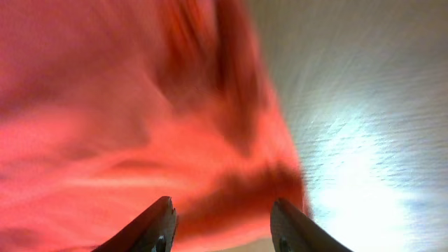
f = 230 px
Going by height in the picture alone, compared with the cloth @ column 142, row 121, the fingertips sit lower.
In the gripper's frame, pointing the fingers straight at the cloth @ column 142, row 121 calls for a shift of 0.040 metres left and 0.025 metres up.
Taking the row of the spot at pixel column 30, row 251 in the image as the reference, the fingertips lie above it.
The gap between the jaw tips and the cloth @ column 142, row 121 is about 0.058 metres.
